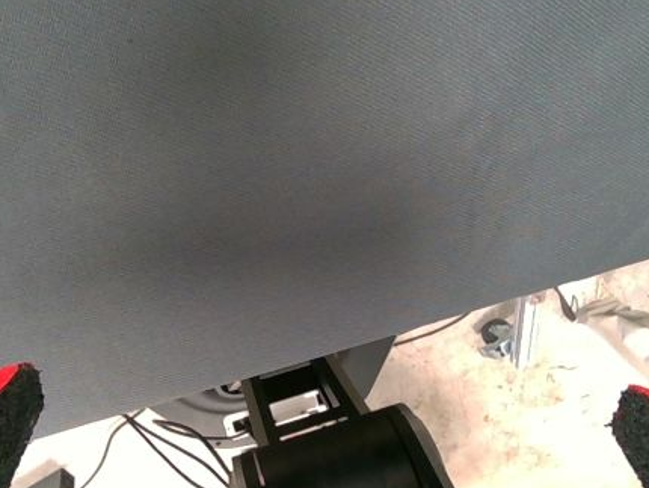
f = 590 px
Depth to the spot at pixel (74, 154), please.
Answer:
~15.6 cm
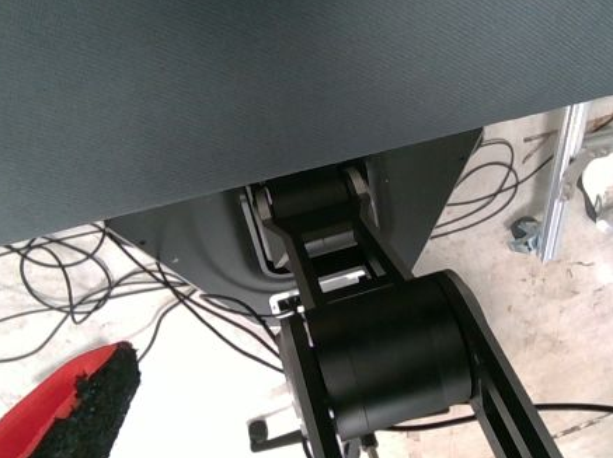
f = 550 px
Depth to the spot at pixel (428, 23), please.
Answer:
~15.1 cm
